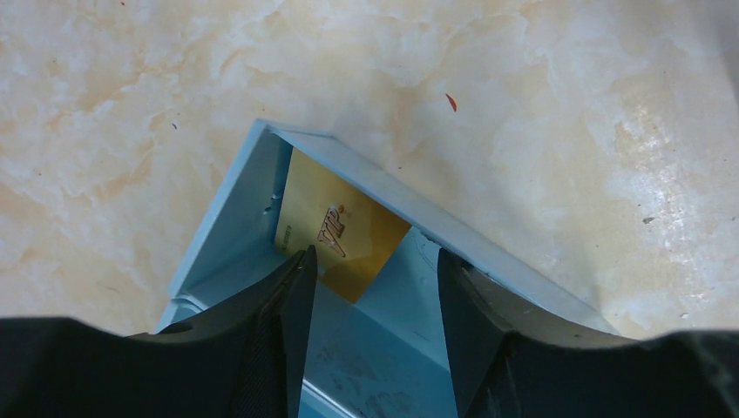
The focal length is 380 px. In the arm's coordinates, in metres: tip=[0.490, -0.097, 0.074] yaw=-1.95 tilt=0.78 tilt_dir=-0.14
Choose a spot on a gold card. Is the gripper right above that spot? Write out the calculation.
Gold card: at (340, 231)
Where the gripper would land: (381, 252)
Offset right in the picture ≈ -0.018 m
Offset up in the picture ≈ 0.008 m
Picture right, in the arm's axes = (cos(yaw), sin(yaw)) = (cos(-1.95), sin(-1.95)) = (-0.370, -0.929)
Picture up, in the arm's axes = (-sin(yaw), cos(yaw)) = (0.929, -0.370)
Move = offset right * picture right + offset up * picture up = -0.018 * (-0.370, -0.929) + 0.008 * (0.929, -0.370) = (0.014, 0.014) m
New position = tip + move = (0.490, -0.097) + (0.014, 0.014) = (0.504, -0.083) m
Distance to move = sqrt(0.014^2 + 0.014^2) = 0.01980 m
Lined up (within 0.02 m)? 0.01980 < 0.02, so yes
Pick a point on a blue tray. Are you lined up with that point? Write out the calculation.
Blue tray: at (235, 227)
Where the gripper would land: (381, 252)
Offset right in the picture ≈ -0.053 m
Offset up in the picture ≈ 0.012 m
Picture right, in the arm's axes = (cos(yaw), sin(yaw)) = (cos(-1.95), sin(-1.95)) = (-0.370, -0.929)
Picture up, in the arm's axes = (-sin(yaw), cos(yaw)) = (0.929, -0.370)
Move = offset right * picture right + offset up * picture up = -0.053 * (-0.370, -0.929) + 0.012 * (0.929, -0.370) = (0.031, 0.045) m
New position = tip + move = (0.490, -0.097) + (0.031, 0.045) = (0.521, -0.052) m
Distance to move = sqrt(0.031^2 + 0.045^2) = 0.055 m
Lined up (within 0.02 m)? 0.055 >= 0.02, so no
